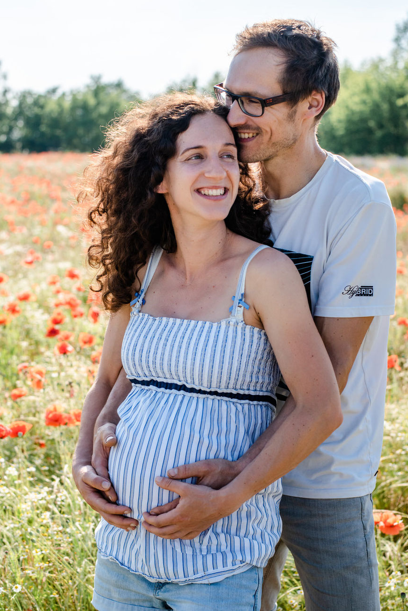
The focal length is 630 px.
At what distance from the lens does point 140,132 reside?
2393 mm

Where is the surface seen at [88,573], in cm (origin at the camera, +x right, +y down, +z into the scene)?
(-52, 122, 287)

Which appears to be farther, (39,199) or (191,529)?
(39,199)

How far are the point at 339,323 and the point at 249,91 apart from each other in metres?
0.99

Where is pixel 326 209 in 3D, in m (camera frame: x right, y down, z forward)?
(0.44, -0.35, 2.27)

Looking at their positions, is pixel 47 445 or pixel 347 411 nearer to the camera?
pixel 347 411

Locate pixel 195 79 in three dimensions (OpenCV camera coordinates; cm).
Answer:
(-94, -2387, 6702)

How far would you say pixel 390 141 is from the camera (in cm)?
5221

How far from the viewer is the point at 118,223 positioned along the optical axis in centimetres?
252

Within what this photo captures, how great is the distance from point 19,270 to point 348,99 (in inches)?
1978

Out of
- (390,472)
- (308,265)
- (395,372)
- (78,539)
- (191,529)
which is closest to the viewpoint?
(191,529)

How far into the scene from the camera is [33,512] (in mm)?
3035

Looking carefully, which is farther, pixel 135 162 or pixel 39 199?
pixel 39 199

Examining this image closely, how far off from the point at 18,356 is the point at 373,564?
3594 mm

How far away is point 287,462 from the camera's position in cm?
196

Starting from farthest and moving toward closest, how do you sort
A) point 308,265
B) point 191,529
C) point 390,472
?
point 390,472 → point 308,265 → point 191,529

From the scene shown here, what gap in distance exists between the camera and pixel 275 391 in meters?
2.26

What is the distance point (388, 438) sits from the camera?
380cm

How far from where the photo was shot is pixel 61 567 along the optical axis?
279 centimetres

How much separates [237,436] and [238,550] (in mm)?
339

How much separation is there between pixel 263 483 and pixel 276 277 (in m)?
0.64

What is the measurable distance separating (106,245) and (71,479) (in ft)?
4.52

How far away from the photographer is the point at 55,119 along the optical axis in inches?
2187
